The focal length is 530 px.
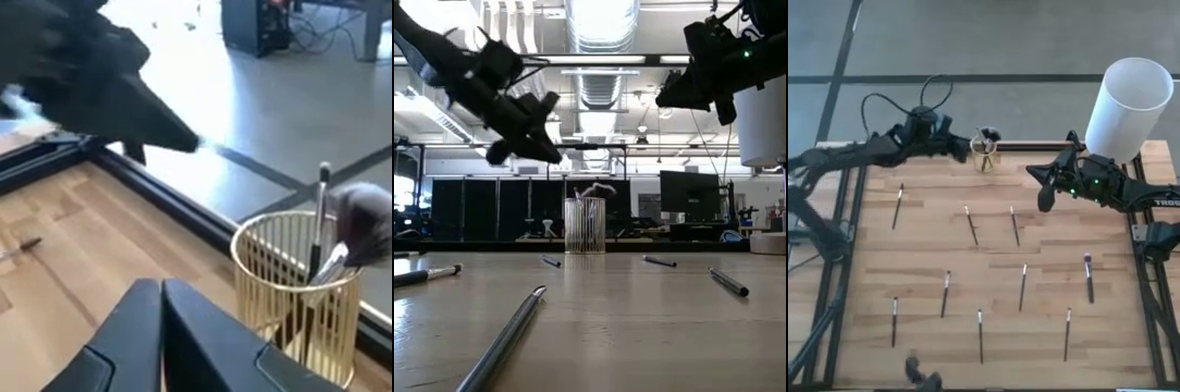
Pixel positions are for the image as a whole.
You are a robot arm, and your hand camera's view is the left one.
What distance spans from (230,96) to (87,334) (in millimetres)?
2682

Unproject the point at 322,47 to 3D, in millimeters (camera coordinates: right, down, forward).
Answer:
(778, -928, 3513)

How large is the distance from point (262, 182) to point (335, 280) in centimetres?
190.0

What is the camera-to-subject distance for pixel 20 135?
0.742 m

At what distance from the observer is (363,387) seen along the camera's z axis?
36.5cm

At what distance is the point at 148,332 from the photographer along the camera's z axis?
7.8 cm

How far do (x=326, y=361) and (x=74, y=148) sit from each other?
434 mm

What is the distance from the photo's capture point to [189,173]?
7.675 ft

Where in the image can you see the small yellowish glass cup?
(300, 314)

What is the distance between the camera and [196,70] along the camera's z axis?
11.166ft

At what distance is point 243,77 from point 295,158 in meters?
1.048

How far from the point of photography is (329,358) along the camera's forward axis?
347 millimetres

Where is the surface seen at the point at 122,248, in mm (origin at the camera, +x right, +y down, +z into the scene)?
(-73, 51, 515)

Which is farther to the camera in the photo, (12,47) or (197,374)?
(12,47)

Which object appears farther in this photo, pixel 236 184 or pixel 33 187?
pixel 236 184

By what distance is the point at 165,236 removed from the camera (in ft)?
1.726

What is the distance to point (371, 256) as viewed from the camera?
308mm

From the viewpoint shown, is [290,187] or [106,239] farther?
[290,187]
